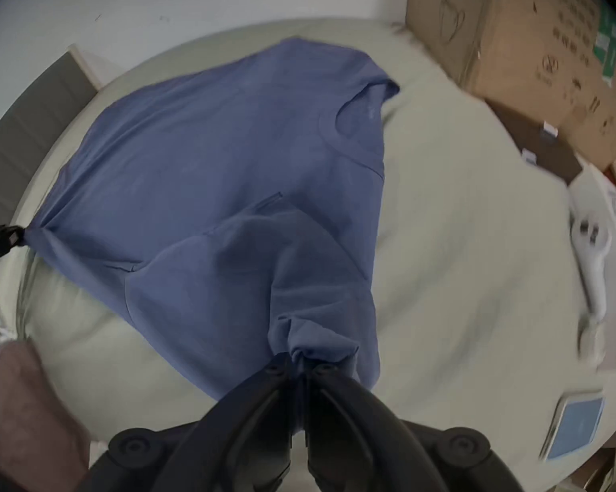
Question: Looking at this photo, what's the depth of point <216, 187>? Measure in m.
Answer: That's 0.202 m.

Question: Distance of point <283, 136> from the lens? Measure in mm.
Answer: Somewhere near 220 mm.

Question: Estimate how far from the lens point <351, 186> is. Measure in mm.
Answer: About 185 mm.

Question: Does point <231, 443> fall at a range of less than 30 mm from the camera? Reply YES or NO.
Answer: NO

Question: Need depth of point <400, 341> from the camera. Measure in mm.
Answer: Its depth is about 138 mm.

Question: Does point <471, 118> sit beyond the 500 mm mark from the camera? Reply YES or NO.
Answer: NO

